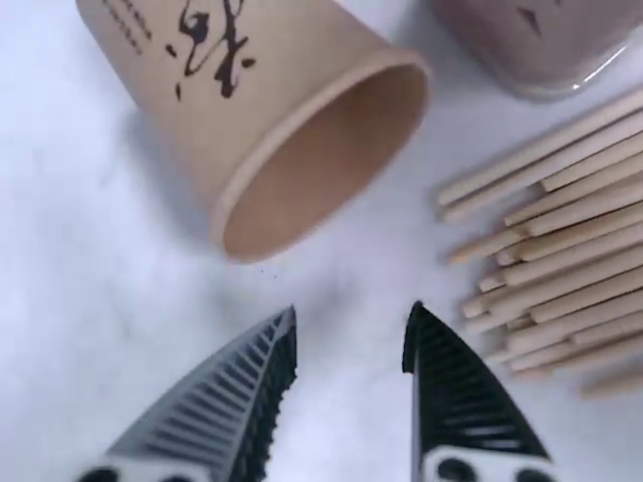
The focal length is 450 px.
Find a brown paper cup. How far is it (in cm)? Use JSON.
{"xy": [291, 131], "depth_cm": 8.8}
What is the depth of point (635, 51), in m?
0.145
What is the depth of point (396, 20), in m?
0.159
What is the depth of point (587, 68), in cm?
13.7
